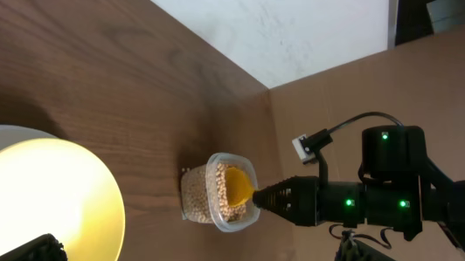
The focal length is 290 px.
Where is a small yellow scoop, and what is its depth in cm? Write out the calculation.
Position in the image: (240, 189)
Endpoints: (237, 169), (241, 203)
Span in pixels = sqrt((241 - 237)^2 + (203 - 169)^2) = 34 px
True span ≈ 5.9 cm
Distance = focal length * true span / span in pixels = 290 * 5.9 / 34 = 50.3 cm
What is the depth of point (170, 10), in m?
0.522
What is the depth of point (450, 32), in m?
0.695
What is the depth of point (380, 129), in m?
0.352
